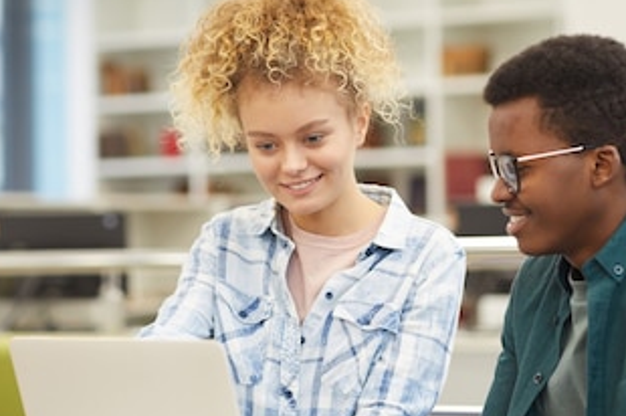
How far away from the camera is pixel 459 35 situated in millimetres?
14096

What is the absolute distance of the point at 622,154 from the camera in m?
2.64

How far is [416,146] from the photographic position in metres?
14.1

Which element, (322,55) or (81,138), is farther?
(81,138)

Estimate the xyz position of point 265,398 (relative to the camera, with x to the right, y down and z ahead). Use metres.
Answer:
(-0.07, 0.27, 2.92)

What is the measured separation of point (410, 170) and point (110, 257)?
846 centimetres

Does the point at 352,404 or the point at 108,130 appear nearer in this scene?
the point at 352,404

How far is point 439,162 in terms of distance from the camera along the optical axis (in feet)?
45.5

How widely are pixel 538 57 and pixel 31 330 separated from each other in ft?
25.4

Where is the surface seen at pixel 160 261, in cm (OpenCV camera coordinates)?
(-41, 14, 554)

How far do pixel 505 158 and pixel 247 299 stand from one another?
0.52 meters

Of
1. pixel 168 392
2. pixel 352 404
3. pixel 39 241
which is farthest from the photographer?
pixel 39 241

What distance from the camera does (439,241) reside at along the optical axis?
294cm

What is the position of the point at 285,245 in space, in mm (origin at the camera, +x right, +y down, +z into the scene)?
(-40, 54, 2992)

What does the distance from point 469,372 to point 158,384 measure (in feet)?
9.84

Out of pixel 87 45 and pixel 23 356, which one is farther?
pixel 87 45

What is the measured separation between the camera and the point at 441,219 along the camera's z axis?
520 inches

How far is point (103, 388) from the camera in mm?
2448

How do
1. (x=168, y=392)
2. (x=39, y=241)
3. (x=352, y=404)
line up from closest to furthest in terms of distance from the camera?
(x=168, y=392), (x=352, y=404), (x=39, y=241)

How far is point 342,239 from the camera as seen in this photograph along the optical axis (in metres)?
2.99

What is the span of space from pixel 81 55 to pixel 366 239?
12.8m

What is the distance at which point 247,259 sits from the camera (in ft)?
9.89

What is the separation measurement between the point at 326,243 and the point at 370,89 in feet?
0.77
